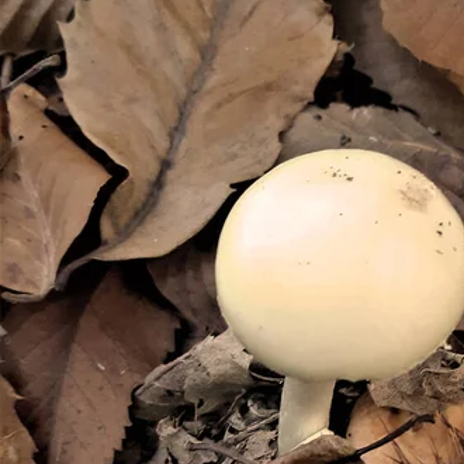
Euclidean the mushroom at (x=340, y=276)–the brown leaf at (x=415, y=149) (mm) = 94
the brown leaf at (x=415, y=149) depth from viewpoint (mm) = 343
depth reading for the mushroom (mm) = 257
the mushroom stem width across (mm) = 12
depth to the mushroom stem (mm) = 305
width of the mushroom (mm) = 63
